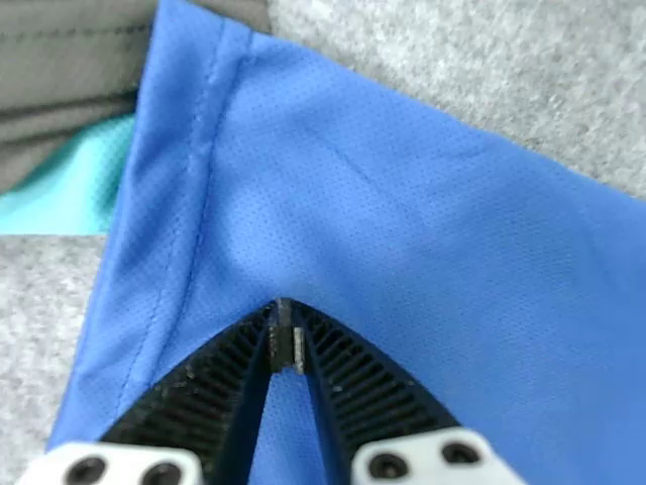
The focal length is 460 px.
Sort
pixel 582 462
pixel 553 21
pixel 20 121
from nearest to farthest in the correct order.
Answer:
pixel 20 121 < pixel 553 21 < pixel 582 462

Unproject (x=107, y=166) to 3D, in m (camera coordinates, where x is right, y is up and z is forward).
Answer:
(-0.043, 0.015, 0.096)

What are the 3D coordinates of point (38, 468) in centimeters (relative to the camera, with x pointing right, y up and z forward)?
(-4.2, -3.5, 7.0)

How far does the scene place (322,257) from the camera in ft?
0.372

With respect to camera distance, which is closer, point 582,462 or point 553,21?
point 553,21

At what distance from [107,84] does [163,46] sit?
13 mm

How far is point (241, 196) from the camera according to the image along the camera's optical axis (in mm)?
108

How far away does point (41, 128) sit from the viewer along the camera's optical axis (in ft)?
0.289

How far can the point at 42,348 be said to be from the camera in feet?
0.368

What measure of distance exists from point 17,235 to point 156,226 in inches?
1.23

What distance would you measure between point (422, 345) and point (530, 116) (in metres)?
0.063

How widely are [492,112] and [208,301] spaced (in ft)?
0.272

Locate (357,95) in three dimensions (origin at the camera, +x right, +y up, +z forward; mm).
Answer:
(11, 32, 104)

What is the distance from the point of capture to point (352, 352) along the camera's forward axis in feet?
0.332

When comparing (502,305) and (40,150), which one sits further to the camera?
(502,305)

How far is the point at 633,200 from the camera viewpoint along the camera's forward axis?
0.116 meters

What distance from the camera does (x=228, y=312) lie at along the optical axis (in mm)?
115

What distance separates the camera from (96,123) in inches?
3.75

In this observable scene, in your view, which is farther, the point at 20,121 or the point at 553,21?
the point at 553,21

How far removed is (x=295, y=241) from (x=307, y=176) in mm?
16

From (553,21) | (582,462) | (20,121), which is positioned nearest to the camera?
(20,121)

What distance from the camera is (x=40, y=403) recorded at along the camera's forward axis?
11.6 centimetres
